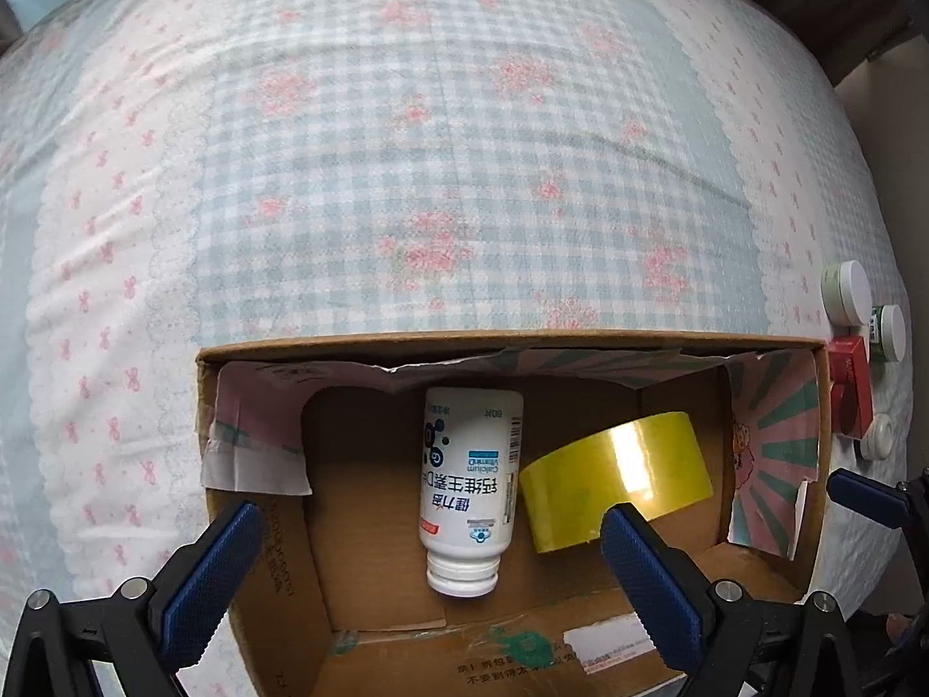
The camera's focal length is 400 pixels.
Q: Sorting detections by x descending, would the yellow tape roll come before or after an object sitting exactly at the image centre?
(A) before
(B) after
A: (A)
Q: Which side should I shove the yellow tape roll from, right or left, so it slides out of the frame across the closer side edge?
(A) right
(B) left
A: (B)
